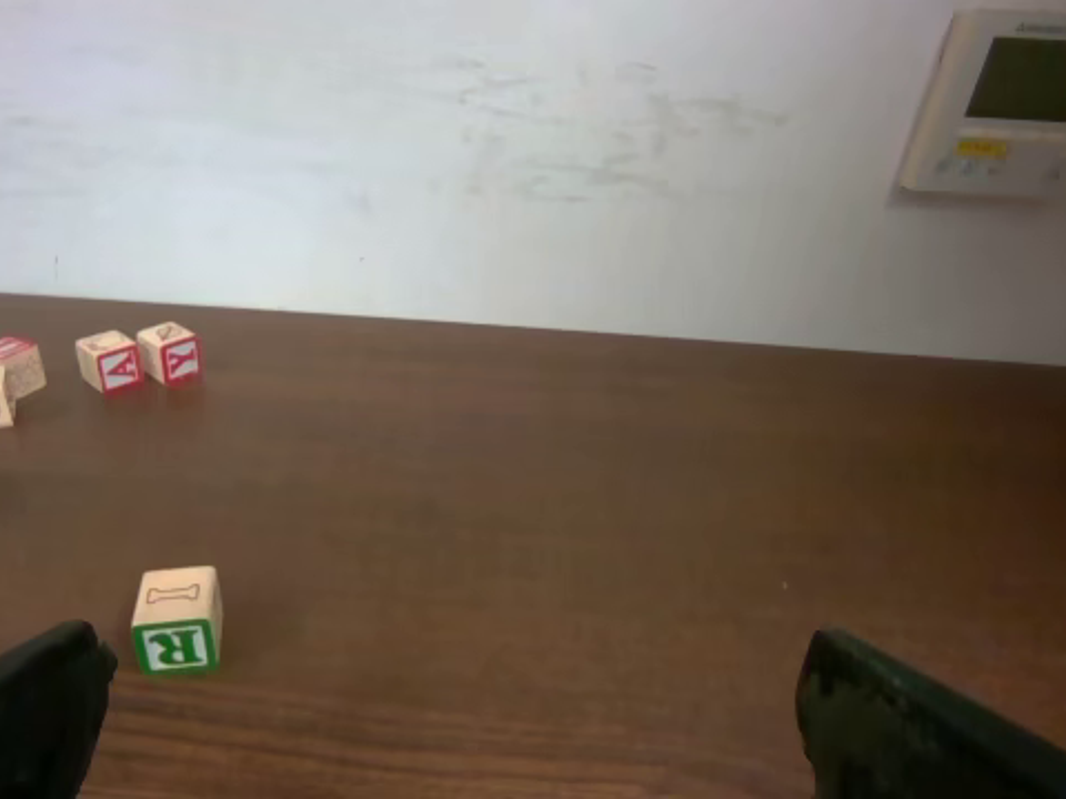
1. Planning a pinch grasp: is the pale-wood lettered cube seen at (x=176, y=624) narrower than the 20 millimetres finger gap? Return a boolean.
False
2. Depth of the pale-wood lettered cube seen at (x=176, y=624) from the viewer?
Around 28.0 centimetres.
